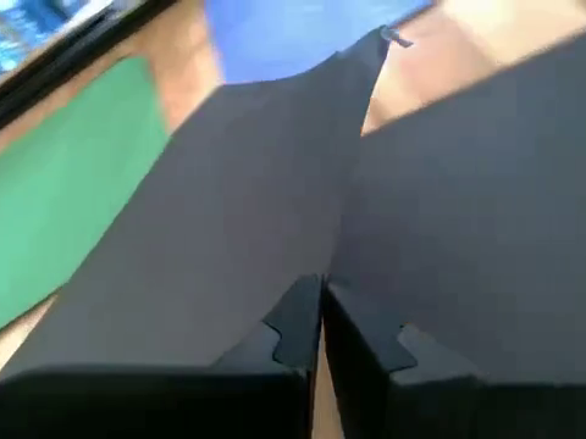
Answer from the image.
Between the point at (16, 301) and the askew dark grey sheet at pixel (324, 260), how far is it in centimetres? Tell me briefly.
My estimate is 25.3 cm.
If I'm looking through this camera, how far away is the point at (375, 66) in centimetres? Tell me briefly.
I'd say 24.1 cm.
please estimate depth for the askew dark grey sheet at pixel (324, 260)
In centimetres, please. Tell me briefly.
I'd estimate 19.5 cm.
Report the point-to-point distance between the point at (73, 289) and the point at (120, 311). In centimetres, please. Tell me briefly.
5.6 cm
